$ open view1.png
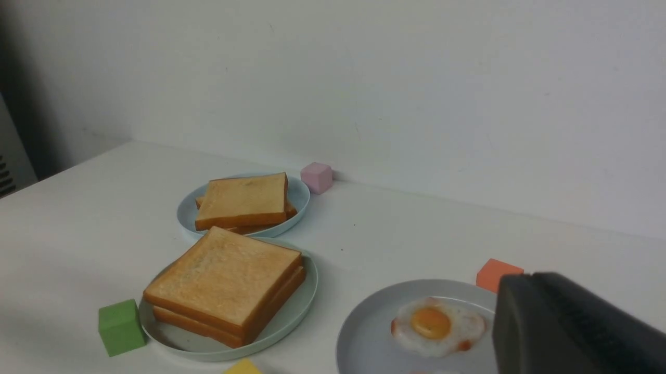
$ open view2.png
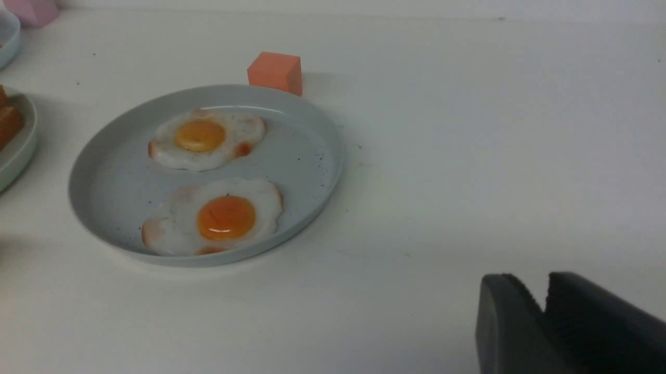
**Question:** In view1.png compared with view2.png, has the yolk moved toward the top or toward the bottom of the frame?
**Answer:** Toward the bottom

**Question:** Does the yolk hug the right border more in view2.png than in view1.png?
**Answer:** No

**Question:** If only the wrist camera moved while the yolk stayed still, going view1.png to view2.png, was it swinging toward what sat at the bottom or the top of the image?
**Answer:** The bottom

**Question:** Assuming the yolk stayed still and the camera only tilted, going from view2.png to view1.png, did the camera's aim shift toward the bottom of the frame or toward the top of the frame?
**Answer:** Toward the top of the frame

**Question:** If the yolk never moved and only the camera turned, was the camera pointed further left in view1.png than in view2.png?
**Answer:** Yes

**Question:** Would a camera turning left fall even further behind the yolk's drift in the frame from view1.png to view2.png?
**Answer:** No

